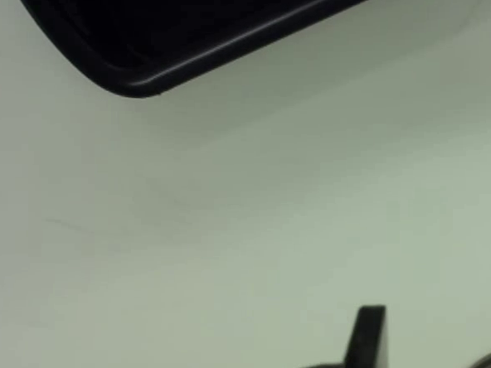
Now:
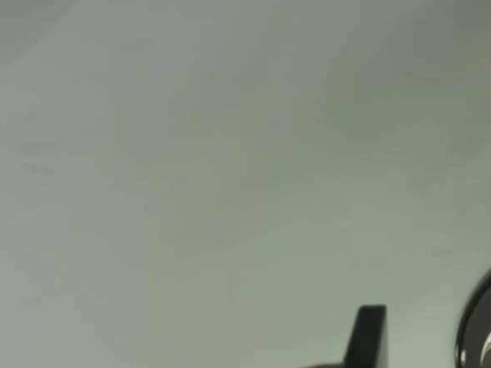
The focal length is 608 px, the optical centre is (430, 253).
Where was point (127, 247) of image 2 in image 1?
[231, 287]
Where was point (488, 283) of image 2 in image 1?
[482, 365]
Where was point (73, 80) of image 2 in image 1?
[232, 171]
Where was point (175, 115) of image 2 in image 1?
[299, 212]
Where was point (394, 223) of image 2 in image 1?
[430, 314]
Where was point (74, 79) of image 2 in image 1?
[233, 170]
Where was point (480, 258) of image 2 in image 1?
[481, 348]
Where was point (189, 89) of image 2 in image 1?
[315, 198]
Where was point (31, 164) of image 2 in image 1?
[178, 216]
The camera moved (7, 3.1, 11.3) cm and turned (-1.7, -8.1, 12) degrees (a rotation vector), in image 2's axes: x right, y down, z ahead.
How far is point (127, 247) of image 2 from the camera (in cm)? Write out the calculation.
Same point in image 1: (231, 287)
Lens distortion: small
Without the rotation = (231, 287) rotated by (1.7, 8.1, -12) degrees = (331, 299)
Parallax in x = 331 − 127 = 204 px
Pixels from centre = 331 − 430 = -99 px
Depth = (focal length × move right − pixels from centre × move ahead) / parallax = (608 × 7 − (-99) × 11.3) / 204 = (4256 − (-1118.7)) / 204 = 5374.7 / 204 = 26.3 cm
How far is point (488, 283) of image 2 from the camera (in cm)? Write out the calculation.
Same point in image 1: (482, 365)
Lens distortion: small
Without the rotation = (482, 365) rotated by (1.7, 8.1, -12) degrees = (590, 327)
Parallax in x = 590 − 488 = 102 px
Pixels from centre = 590 − 430 = 160 px
Depth = (focal length × move right − pixels from centre × move ahead) / parallax = (608 × 7 − 160 × 11.3) / 102 = (4256 − 1808) / 102 = 2448 / 102 = 24.0 cm
